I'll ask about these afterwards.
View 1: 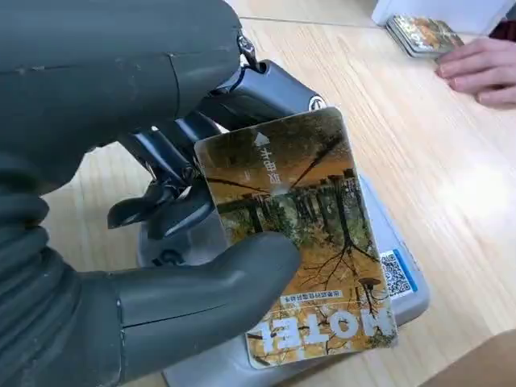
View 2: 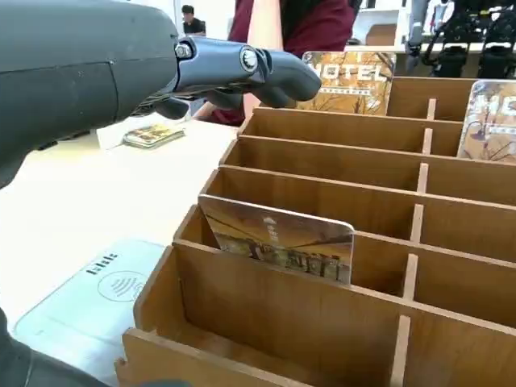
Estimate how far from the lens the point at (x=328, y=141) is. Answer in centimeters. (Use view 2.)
20.6

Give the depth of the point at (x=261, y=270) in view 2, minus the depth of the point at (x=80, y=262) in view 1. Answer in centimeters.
-3.8

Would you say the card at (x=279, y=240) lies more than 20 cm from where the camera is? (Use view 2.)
nope

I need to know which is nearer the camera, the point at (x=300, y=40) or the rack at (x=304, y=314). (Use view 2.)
rack at (x=304, y=314)

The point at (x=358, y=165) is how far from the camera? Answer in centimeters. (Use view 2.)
18.1

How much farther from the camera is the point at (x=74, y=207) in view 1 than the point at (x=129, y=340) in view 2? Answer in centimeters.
6.8

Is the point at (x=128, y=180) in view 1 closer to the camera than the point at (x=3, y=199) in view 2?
yep

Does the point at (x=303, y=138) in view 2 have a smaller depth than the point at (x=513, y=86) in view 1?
yep

